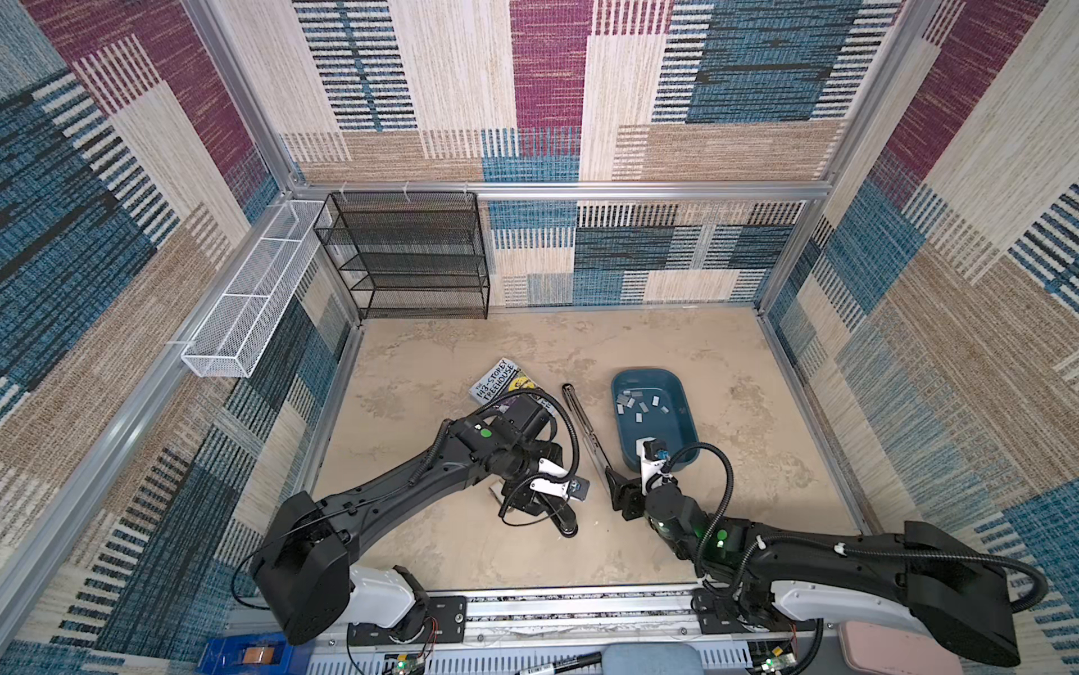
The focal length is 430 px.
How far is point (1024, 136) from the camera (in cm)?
57.9
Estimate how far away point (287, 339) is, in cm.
94.6
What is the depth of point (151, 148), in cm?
62.2
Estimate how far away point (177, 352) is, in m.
0.63
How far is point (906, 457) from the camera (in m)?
0.79
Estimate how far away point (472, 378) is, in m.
1.08
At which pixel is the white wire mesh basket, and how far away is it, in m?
(224, 347), 0.704 m
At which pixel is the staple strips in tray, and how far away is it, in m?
(626, 400), 1.027 m
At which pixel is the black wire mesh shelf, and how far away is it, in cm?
(400, 251), 112.3 cm
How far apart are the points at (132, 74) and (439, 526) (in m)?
0.87
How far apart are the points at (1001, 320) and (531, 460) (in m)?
0.72
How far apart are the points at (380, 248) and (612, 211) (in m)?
0.60
